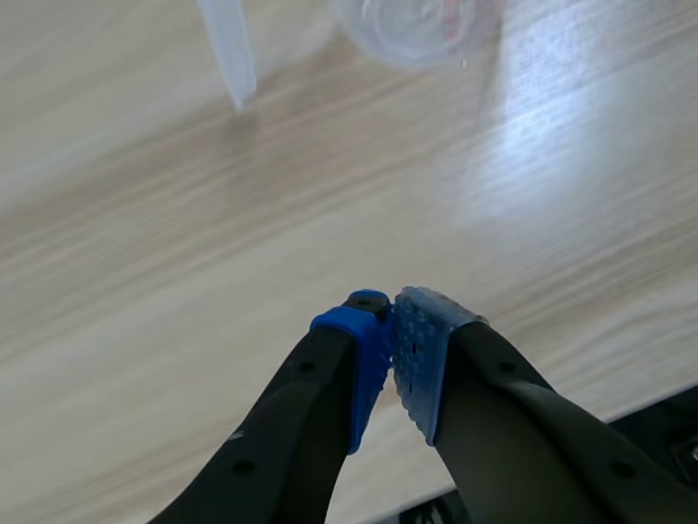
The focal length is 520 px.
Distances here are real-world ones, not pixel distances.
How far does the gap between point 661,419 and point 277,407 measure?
0.382m

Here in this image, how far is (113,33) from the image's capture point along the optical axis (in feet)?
0.910

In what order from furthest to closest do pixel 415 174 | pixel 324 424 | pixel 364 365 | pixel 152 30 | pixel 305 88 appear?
pixel 152 30 > pixel 305 88 > pixel 415 174 > pixel 364 365 > pixel 324 424

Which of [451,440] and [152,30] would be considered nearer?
[451,440]

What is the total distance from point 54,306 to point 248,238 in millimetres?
99

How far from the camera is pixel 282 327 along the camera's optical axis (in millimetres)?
213

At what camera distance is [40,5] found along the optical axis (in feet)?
0.964

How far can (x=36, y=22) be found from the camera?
29.1 centimetres

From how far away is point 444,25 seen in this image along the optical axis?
9.39 inches

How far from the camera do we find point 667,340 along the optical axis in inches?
7.21

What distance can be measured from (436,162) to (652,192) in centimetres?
8.5

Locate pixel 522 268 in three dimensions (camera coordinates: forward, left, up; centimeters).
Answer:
(20.1, -6.8, -0.3)

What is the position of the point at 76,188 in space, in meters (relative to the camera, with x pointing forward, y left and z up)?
(0.255, 0.134, 0.036)

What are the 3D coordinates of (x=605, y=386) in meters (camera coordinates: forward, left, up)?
(0.183, -0.093, -0.045)

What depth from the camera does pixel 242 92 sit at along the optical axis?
0.821ft

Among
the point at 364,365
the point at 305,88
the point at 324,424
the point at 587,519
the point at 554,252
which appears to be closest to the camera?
the point at 587,519

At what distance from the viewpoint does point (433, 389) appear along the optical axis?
0.355 ft

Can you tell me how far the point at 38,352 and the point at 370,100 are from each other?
7.47 inches

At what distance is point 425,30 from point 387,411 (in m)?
0.170

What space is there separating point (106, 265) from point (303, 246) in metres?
0.095

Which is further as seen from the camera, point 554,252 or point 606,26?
point 606,26

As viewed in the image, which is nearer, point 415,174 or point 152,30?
point 415,174

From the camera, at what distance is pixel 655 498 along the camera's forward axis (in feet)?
0.193
